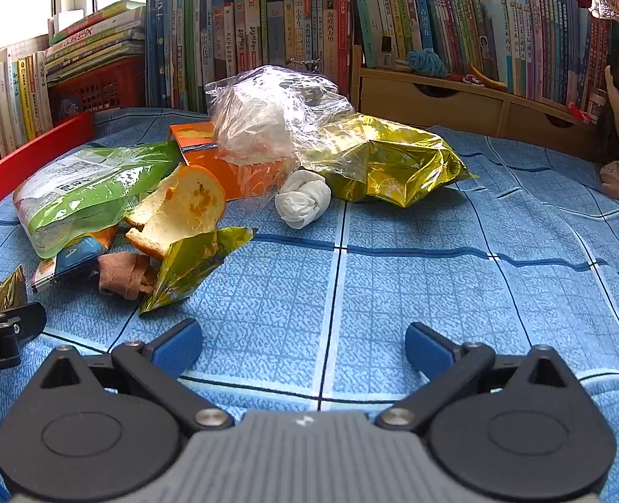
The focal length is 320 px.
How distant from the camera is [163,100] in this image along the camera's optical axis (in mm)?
464

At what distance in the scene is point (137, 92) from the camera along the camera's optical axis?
44.9 centimetres

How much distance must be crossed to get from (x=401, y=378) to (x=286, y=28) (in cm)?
50.6

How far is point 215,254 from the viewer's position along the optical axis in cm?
15.4

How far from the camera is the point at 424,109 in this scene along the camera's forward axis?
430mm

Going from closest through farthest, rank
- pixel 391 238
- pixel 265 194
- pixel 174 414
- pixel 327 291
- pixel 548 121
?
pixel 174 414 → pixel 327 291 → pixel 391 238 → pixel 265 194 → pixel 548 121

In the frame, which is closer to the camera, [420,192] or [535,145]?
[420,192]

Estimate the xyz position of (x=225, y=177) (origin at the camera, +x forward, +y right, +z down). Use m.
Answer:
(0.244, -0.066, -0.059)

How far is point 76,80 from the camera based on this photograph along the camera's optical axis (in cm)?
41.0

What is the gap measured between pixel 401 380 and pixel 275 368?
2.20 inches

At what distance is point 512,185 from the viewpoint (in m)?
0.281

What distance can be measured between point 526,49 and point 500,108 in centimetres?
12.2

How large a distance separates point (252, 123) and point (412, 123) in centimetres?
32.3

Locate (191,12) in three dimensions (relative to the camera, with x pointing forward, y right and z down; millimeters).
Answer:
(387, -192, -390)

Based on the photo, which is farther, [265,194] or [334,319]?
[265,194]

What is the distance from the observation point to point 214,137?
25.8cm

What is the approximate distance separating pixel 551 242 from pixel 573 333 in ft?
0.330

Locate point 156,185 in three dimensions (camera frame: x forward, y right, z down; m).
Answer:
(0.259, -0.136, -0.059)

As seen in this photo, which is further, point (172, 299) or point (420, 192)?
point (420, 192)

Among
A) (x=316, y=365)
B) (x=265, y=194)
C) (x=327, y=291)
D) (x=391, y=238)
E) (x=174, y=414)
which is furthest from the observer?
(x=265, y=194)

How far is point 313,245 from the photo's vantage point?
0.670ft

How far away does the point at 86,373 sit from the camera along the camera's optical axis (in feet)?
0.206
